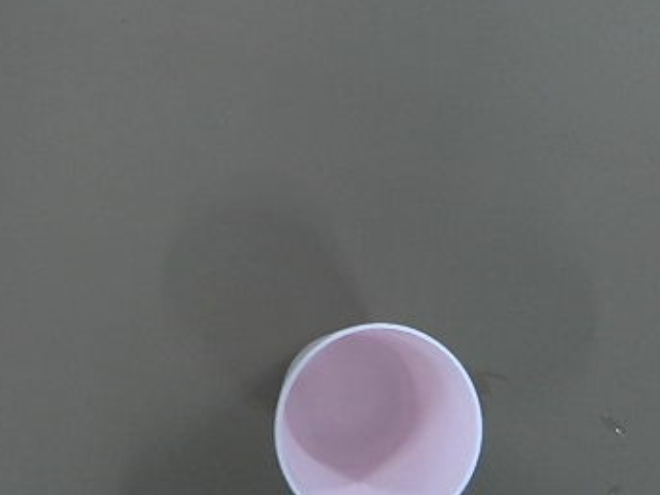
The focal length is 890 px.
Between pixel (649,369) and pixel (419,371), what's the distance?
[1] 0.189 m
[2] 0.115 m
[2] 0.115 m
quick q: pixel (419,371) under 0.6 m from the cam?
[1] Yes
[2] No
[1] Yes
How much distance separates the camera from pixel (439,308)?
[1] 0.284 m
[2] 0.420 m
[3] 0.192 m
[2] 0.420 m
Looking at this photo, what's the depth of pixel (649,369)?
[1] 0.860 m
[2] 0.434 m
[2] 0.434 m
Estimate the distance between the camera and pixel (641,304).
[1] 0.434 m
[2] 0.119 m
[3] 0.228 m
[1] 0.434 m
How far from the camera would you say pixel (546,211) is?
[1] 0.200 m
[2] 0.427 m
[3] 0.094 m
[4] 0.909 m
[2] 0.427 m
